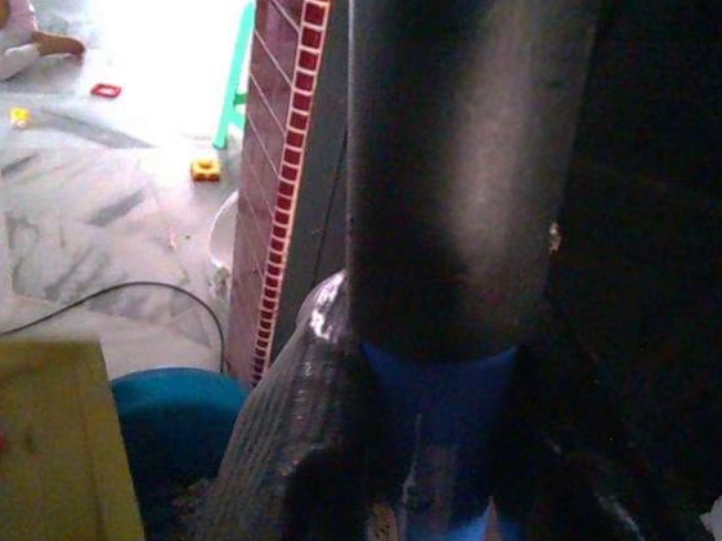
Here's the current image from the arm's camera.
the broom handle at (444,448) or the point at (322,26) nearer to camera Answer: The broom handle at (444,448)
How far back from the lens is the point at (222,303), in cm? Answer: 103.8 centimeters
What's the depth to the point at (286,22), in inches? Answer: 18.6 inches
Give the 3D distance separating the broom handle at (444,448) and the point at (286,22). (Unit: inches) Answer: 18.9 inches
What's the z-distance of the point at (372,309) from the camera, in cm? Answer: 6.3 centimeters
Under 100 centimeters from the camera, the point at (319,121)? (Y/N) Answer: Y
